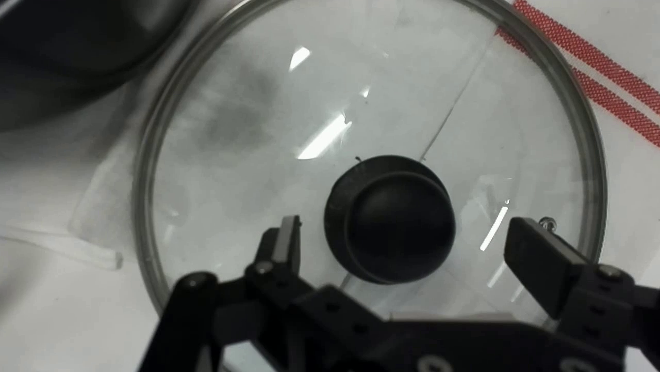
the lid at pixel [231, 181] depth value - 8.1 inches
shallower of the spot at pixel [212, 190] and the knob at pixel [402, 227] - the knob at pixel [402, 227]
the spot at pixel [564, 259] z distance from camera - 4.9 inches
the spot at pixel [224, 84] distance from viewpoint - 8.0 inches
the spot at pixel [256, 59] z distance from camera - 8.0 inches
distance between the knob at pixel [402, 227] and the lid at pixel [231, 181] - 3.8 inches
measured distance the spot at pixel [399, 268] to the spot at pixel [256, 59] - 5.1 inches
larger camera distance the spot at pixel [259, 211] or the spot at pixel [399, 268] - the spot at pixel [259, 211]
